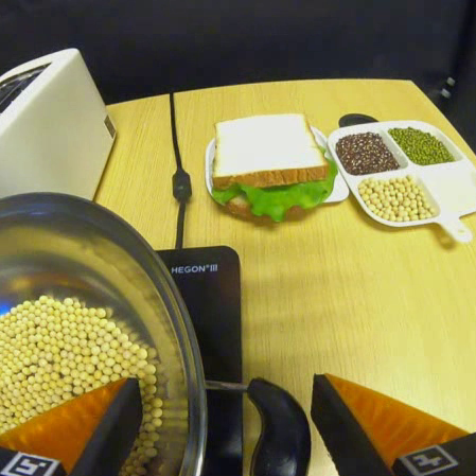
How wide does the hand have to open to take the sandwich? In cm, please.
11.2 cm
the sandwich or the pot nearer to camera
the pot
